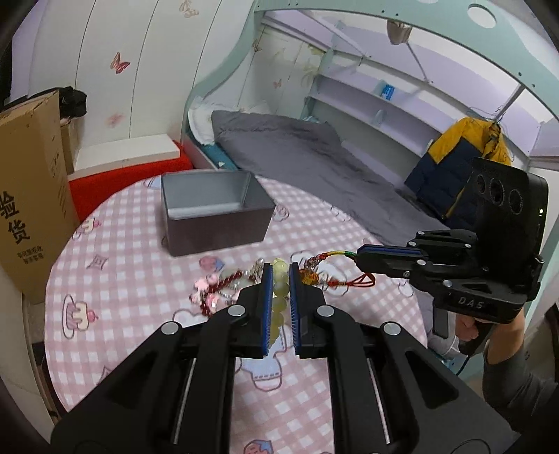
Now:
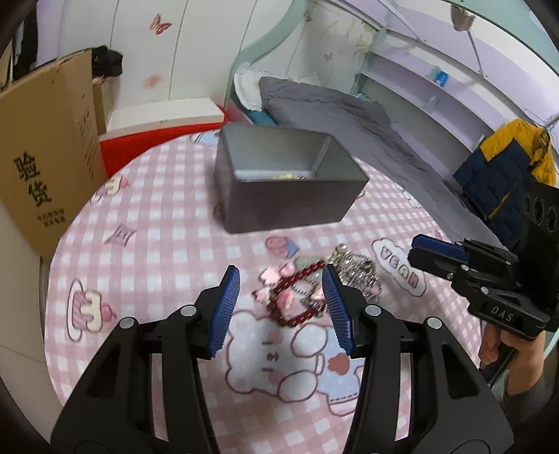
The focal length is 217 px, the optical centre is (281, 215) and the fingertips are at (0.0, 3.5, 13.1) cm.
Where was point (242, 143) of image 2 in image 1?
[178, 187]
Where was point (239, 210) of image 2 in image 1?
[177, 240]
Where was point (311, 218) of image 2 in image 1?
[234, 240]
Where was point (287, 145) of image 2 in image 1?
[215, 184]
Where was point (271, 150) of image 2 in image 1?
[203, 189]
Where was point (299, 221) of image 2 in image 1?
[226, 244]
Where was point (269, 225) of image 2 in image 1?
[202, 249]
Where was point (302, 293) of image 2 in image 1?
[226, 297]
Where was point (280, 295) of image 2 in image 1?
[207, 297]
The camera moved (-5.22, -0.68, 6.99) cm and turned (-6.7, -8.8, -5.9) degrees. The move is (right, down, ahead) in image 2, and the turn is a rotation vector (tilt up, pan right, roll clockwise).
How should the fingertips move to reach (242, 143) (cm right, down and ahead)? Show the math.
Match in image 1: (178, 187)
Lens distortion: too large to triangulate
Estimated depth: about 22.9 cm
Right of the camera: about -4.3 cm
Down from the camera: about -8.1 cm
Offset = (right, down, depth) - fingertips = (-4.3, -8.1, 22.9) - (0.0, 3.5, 13.1) = (-4.3, -11.6, 9.8) cm
Would the fingertips close on that exact spot? no
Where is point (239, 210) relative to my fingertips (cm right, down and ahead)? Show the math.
Match in image 1: (177, 240)
Lens distortion: too large to triangulate
Estimated depth: about 17.7 cm
Right of the camera = (x - centre x) * depth / focal length = (239 - 281) * 17.7 / 217 = -3.4 cm
Down from the camera = (y - centre y) * depth / focal length = (210 - 215) * 17.7 / 217 = -0.4 cm
Offset = (right, down, depth) - fingertips = (-3.4, -0.4, 17.7) - (0.0, 3.5, 13.1) = (-3.4, -3.9, 4.6) cm
Would the fingertips close on that exact spot? no
